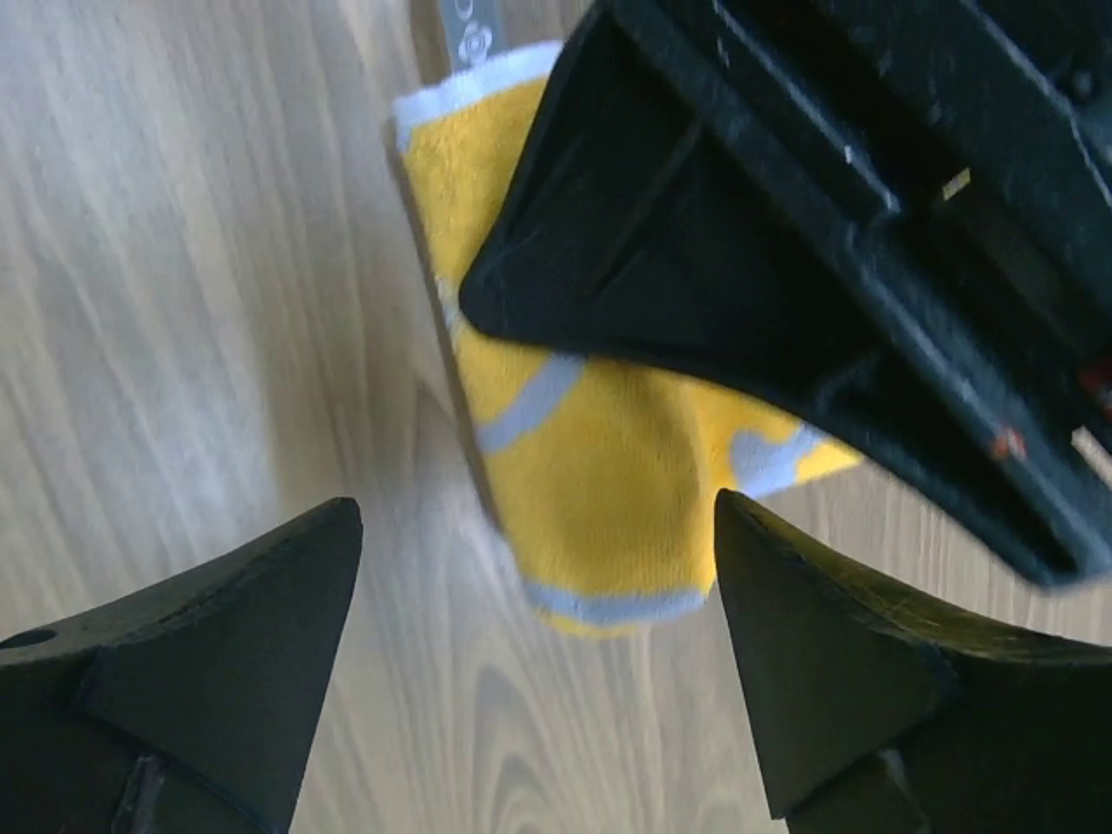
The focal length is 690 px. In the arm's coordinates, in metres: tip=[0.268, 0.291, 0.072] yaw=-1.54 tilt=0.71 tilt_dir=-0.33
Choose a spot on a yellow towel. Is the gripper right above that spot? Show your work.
Yellow towel: at (608, 456)
Spot straight below the gripper: (522, 494)
Offset right in the image ≈ 0.018 m
Offset up in the image ≈ 0.009 m
Image right, in the arm's axes = (cos(yaw), sin(yaw)) = (cos(-1.54), sin(-1.54)) = (0.031, -1.000)
Image up, in the arm's axes = (-sin(yaw), cos(yaw)) = (1.000, 0.031)
Move = offset right · image right + offset up · image up = 0.018 · (0.031, -1.000) + 0.009 · (1.000, 0.031) = (0.010, -0.018) m
New position = tip + move = (0.268, 0.291) + (0.010, -0.018) = (0.278, 0.273) m
Distance to move = √(0.010² + (-0.018)²) = 0.021 m
Lined up (within 0.02 m)? 0.021 ≥ 0.02, so no
